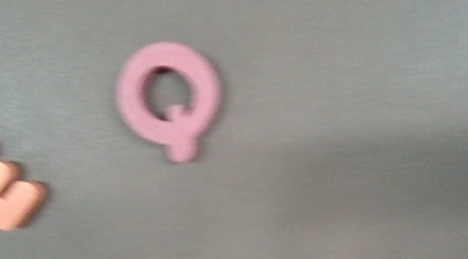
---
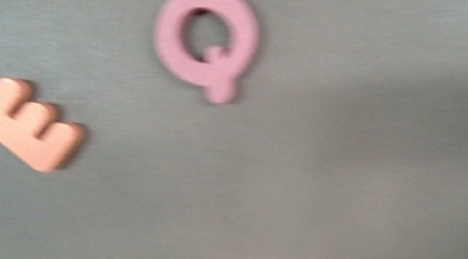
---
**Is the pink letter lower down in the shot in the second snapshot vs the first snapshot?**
No

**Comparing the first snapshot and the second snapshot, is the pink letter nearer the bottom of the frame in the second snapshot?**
No

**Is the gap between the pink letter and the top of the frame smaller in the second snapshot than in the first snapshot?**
Yes

